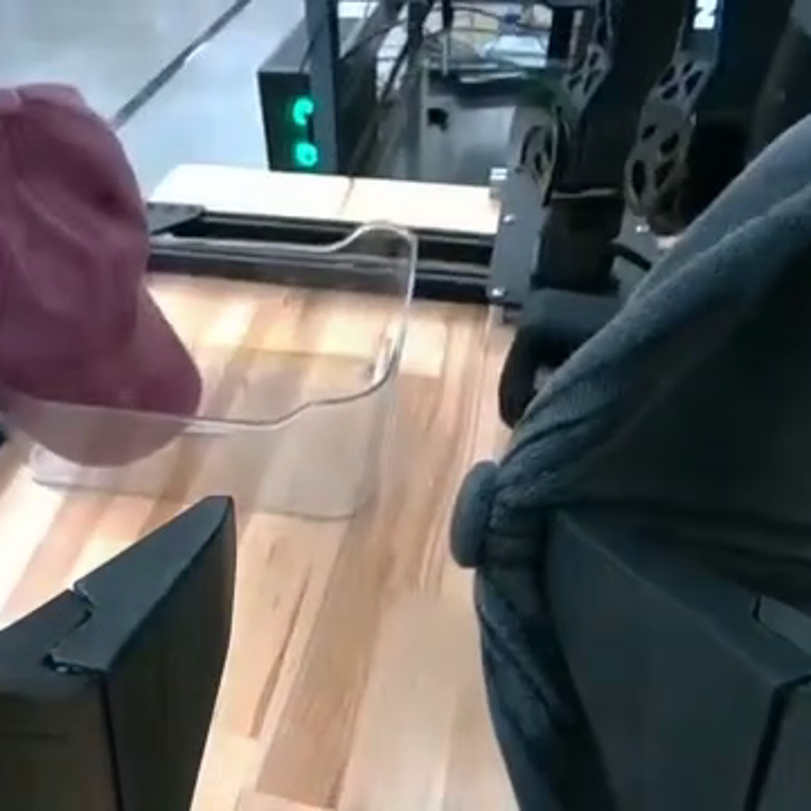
Left/right offset of the hat at x=785, y=339 with respect to the end effector? [cm] Positive means right. (Use n/a if it's out of view.) -> 5.4
